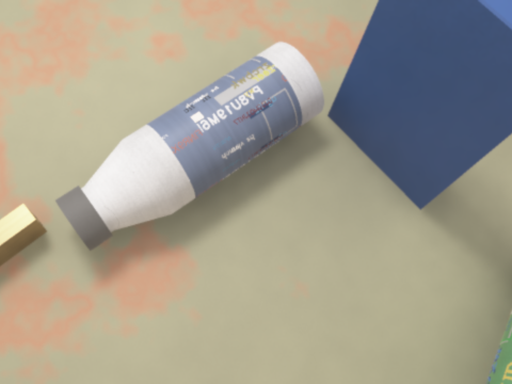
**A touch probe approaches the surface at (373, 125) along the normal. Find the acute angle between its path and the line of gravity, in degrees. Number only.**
90

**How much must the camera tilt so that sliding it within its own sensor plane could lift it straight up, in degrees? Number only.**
70

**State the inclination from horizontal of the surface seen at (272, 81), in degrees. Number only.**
6

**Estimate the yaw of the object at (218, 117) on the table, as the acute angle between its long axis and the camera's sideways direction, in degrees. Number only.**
38

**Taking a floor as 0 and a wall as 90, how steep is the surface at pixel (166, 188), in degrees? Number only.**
46

